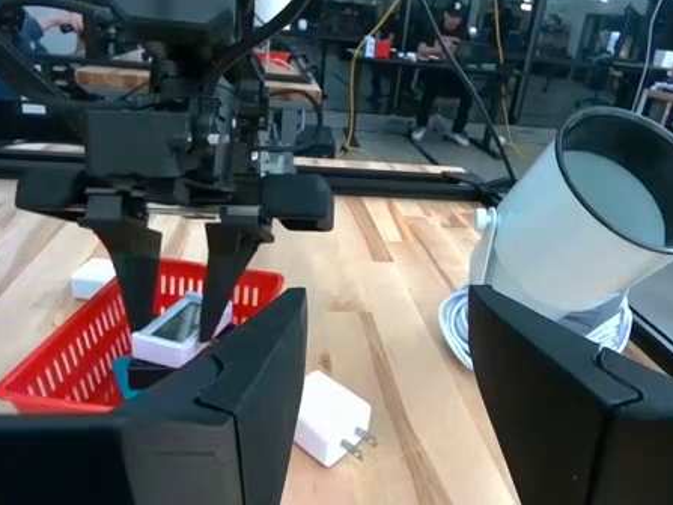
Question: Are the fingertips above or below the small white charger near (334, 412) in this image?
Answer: above

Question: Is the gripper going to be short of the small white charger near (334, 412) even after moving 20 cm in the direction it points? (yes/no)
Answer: no

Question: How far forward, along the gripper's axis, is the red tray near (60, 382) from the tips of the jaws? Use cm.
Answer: 13 cm

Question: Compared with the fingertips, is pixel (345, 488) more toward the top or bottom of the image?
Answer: bottom

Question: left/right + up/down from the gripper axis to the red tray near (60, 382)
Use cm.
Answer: 18 cm to the left / 12 cm down

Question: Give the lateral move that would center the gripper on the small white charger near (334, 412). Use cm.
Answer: 2 cm to the left

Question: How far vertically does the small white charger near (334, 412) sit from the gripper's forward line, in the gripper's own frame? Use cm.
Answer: 15 cm down

